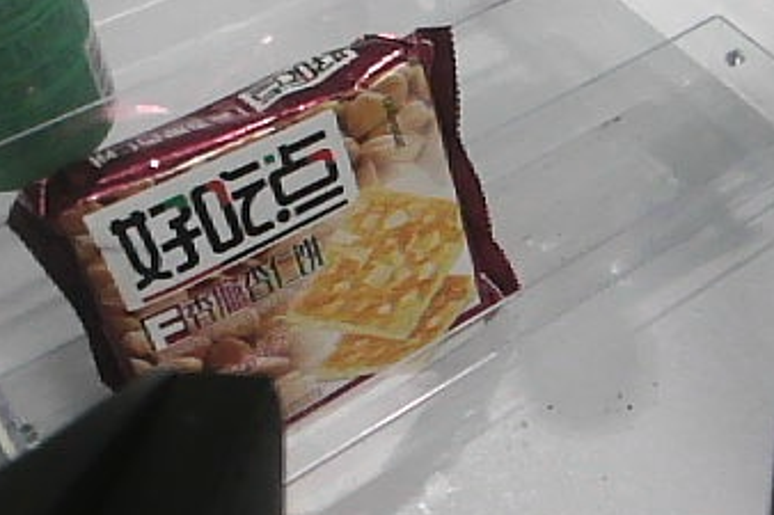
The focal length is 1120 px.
**Question:** Could you tell me the width of the dark brown snack packet located at (291, 234)?
**Answer:** Maybe 0.14 meters.

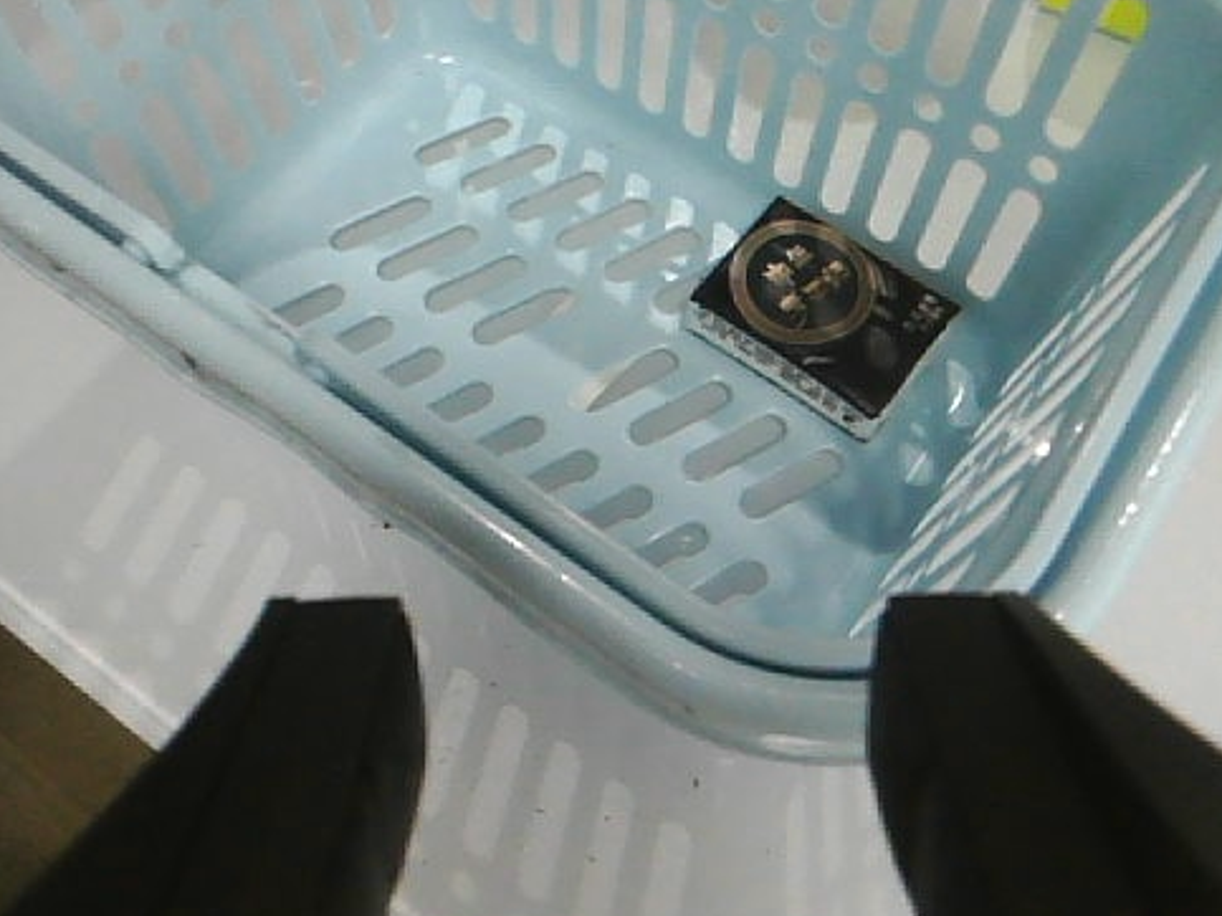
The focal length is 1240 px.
**Question:** Could you tell me the width of the small dark packet?
**Answer:** Maybe 0.07 meters.

